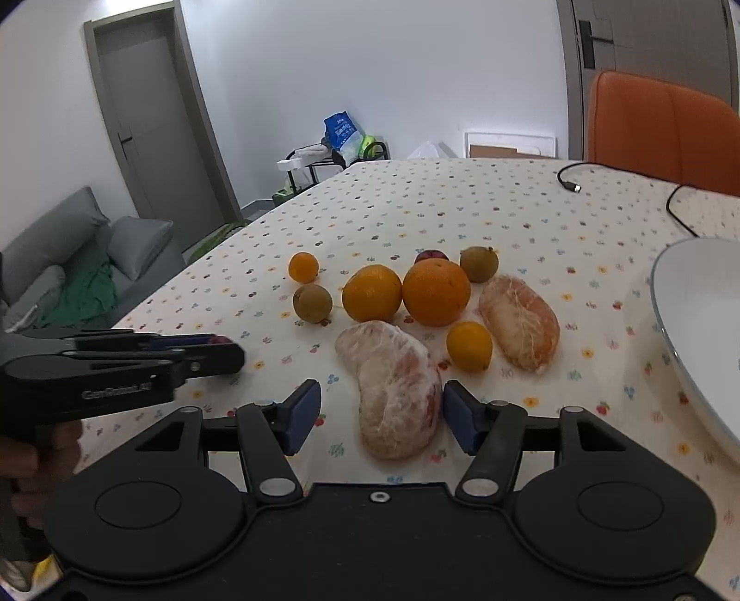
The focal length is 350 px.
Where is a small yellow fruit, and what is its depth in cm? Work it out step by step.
Position in the image: (468, 341)
Endpoints: (469, 321), (469, 371)
Span in the image = 371 - 321 = 50 px
Actual span: about 2.7 cm
Distance from the camera = focal length * actual span / span in the image = 350 * 2.7 / 50 = 18.9 cm
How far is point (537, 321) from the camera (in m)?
0.173
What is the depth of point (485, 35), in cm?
118.1
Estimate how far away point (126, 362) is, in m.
0.126
